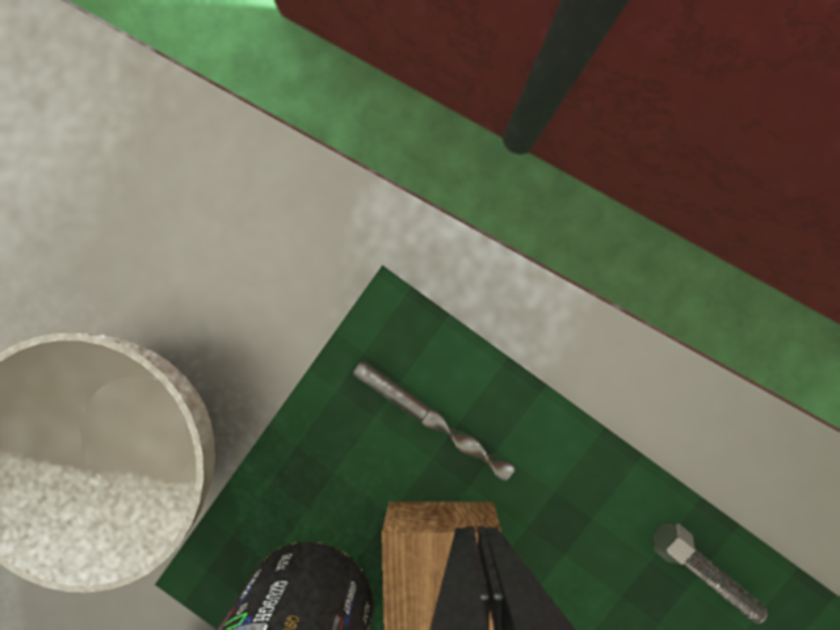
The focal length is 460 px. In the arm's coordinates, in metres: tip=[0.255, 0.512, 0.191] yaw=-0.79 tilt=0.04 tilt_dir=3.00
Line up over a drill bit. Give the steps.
Drill bit: pixel (428, 418)
Spot straight below the gripper: (454, 398)
Gap right in the picture ≈ -0.013 m
Gap up in the picture ≈ -0.008 m
Picture right, in the arm's axes = (cos(yaw), sin(yaw)) = (cos(-0.79), sin(-0.79)) = (0.704, -0.710)
Picture up, in the arm's axes = (-sin(yaw), cos(yaw)) = (0.710, 0.704)
Move = gap right × picture right + gap up × picture up = -0.013 × (0.704, -0.710) + (-0.008) × (0.710, 0.704) = (-0.015, 0.004) m
New position = tip + move = (0.255, 0.512) + (-0.015, 0.004) = (0.240, 0.516) m
Distance to move = √((-0.015)² + 0.004²) = 0.016 m
Lined up before the move (within 0.02 m)? 0.016 < 0.02, so yes
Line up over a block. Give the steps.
Block: pixel (421, 555)
Spot straight below the gripper: (454, 398)
Gap right in the picture ≈ -0.017 m
Gap up in the picture ≈ -0.064 m
Picture right, in the arm's axes = (cos(yaw), sin(yaw)) = (cos(-0.79), sin(-0.79)) = (0.704, -0.710)
Picture up, in the arm's axes = (-sin(yaw), cos(yaw)) = (0.710, 0.704)
Move = gap right × picture right + gap up × picture up = -0.017 × (0.704, -0.710) + (-0.064) × (0.710, 0.704) = (-0.057, -0.033) m
New position = tip + move = (0.255, 0.512) + (-0.057, -0.033) = (0.198, 0.479) m
Distance to move = √((-0.057)² + (-0.033)²) = 0.066 m
Lined up before the move (within 0.02 m)? 0.066 ≥ 0.02, so no
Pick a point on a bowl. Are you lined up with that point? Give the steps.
Bowl: pixel (97, 461)
Spot straight below the gripper: (454, 398)
Gap right in the picture ≈ -0.185 m
Gap up in the picture ≈ -0.028 m
Picture right, in the arm's axes = (cos(yaw), sin(yaw)) = (cos(-0.79), sin(-0.79)) = (0.704, -0.710)
Picture up, in the arm's axes = (-sin(yaw), cos(yaw)) = (0.710, 0.704)
Move = gap right × picture right + gap up × picture up = -0.185 × (0.704, -0.710) + (-0.028) × (0.710, 0.704) = (-0.150, 0.112) m
New position = tip + move = (0.255, 0.512) + (-0.150, 0.112) = (0.105, 0.624) m
Distance to move = √((-0.150)² + 0.112²) = 0.187 m
Lined up (within 0.02 m)? 0.187 ≥ 0.02, so no
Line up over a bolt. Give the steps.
Bolt: pixel (683, 551)
Spot straight below the gripper: (454, 398)
Gap right in the picture ≈ 0.105 m
Gap up in the picture ≈ -0.072 m
Picture right, in the arm's axes = (cos(yaw), sin(yaw)) = (cos(-0.79), sin(-0.79)) = (0.704, -0.710)
Picture up, in the arm's axes = (-sin(yaw), cos(yaw)) = (0.710, 0.704)
Move = gap right × picture right + gap up × picture up = 0.105 × (0.704, -0.710) + (-0.072) × (0.710, 0.704) = (0.023, -0.125) m
New position = tip + move = (0.255, 0.512) + (0.023, -0.125) = (0.278, 0.387) m
Distance to move = √(0.023² + (-0.125)²) = 0.127 m
Lined up before the move (within 0.02 m)? 0.127 ≥ 0.02, so no
